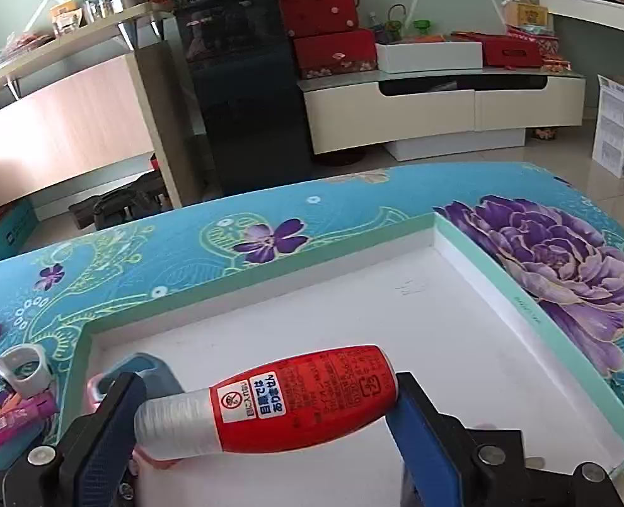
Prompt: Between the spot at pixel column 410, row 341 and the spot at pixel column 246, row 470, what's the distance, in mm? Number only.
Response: 126

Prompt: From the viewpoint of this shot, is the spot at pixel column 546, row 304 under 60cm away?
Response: Yes.

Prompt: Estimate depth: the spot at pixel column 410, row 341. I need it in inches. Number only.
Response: 9.3

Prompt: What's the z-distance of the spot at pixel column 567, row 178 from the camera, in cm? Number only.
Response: 126.1

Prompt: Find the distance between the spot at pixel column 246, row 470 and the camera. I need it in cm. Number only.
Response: 17.8

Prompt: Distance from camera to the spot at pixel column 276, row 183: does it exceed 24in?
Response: Yes.

